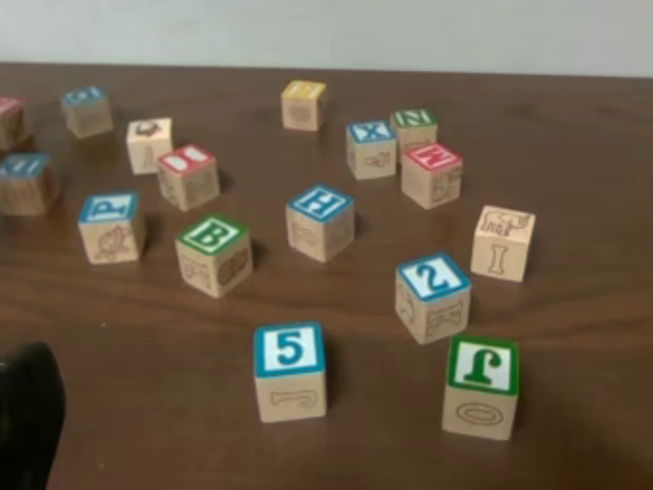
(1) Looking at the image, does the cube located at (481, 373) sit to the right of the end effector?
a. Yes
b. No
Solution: a.
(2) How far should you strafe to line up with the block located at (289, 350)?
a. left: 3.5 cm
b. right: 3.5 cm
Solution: a.
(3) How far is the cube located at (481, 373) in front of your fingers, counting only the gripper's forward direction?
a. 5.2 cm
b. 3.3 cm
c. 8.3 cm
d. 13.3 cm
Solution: d.
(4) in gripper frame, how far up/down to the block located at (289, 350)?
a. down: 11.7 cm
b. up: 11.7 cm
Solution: a.
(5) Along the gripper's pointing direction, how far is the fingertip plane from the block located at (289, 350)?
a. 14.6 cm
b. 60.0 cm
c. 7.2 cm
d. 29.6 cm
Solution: a.
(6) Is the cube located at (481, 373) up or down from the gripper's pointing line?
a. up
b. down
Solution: b.
